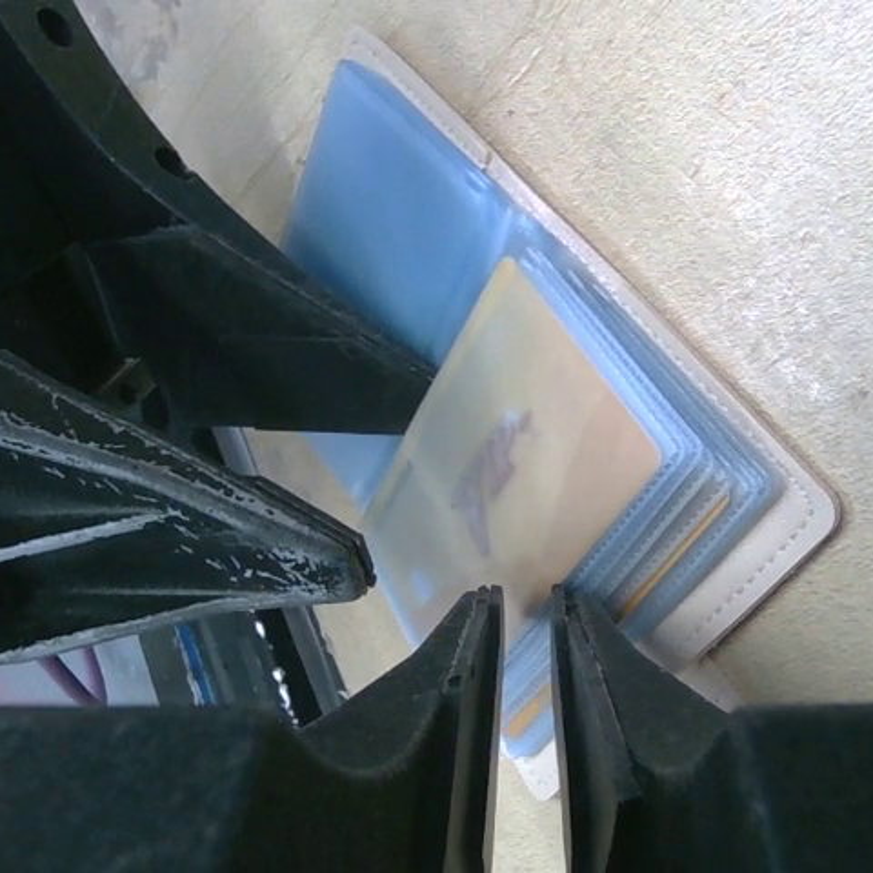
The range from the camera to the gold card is 160 mm.
